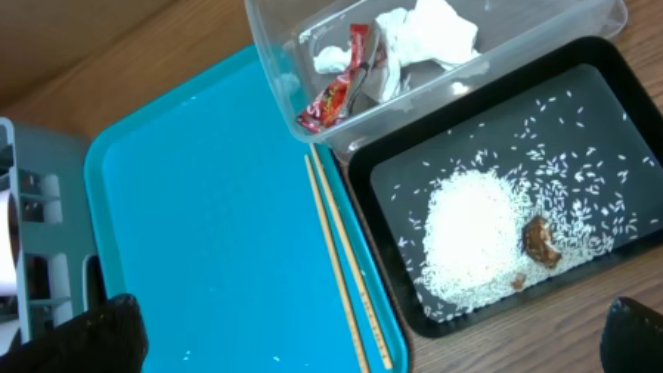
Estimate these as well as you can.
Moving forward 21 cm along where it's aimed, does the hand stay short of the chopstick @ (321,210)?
Yep
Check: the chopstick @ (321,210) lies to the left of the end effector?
Yep
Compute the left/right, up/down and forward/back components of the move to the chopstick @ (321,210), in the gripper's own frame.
Left 5.4 cm, then down 19.7 cm, then forward 35.6 cm
